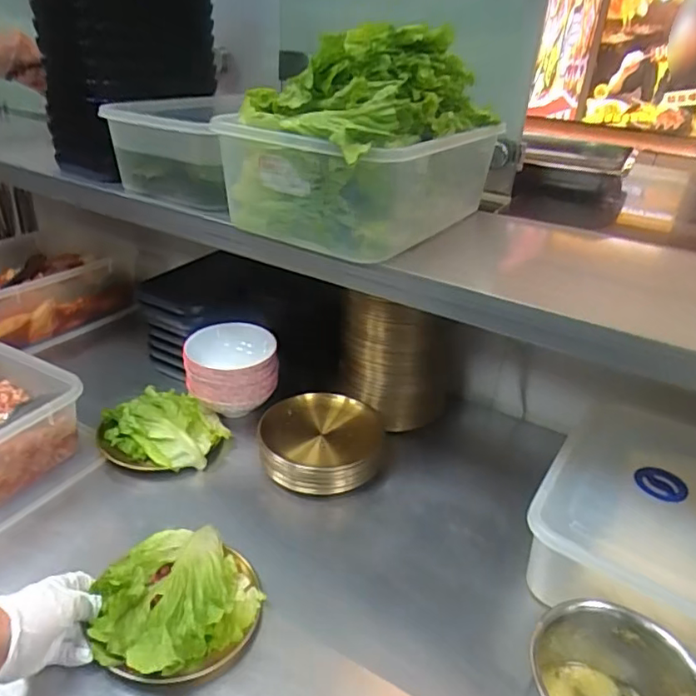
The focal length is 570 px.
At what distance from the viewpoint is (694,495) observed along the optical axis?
0.609 m

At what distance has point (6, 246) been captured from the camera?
3.843ft

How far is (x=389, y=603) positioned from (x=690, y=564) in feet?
0.976

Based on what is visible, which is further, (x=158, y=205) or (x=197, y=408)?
(x=197, y=408)

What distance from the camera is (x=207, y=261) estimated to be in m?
0.945

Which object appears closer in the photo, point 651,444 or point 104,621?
point 104,621

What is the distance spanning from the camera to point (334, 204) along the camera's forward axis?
0.550 metres

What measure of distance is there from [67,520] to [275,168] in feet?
1.557

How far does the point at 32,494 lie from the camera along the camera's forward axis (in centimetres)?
68.8

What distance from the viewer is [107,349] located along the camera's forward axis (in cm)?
101.5

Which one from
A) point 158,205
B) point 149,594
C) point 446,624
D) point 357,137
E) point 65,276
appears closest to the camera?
point 357,137

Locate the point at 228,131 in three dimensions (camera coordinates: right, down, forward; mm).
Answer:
(-125, -227, 594)

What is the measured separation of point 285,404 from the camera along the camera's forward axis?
0.806m

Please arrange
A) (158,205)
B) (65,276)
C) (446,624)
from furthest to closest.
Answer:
(65,276)
(158,205)
(446,624)

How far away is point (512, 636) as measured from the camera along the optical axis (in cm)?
58.2

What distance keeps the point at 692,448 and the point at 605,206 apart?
0.386 metres

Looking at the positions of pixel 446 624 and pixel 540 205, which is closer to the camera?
pixel 446 624

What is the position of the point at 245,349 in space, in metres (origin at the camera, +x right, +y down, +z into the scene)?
(-0.154, 0.002, 0.850)

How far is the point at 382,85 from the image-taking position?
20.84 inches

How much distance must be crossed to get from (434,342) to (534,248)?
189mm

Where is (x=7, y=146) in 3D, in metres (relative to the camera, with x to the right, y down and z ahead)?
(-0.690, -0.407, 1.146)

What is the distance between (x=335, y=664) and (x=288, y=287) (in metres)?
0.470

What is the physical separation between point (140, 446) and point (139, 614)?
0.271 m
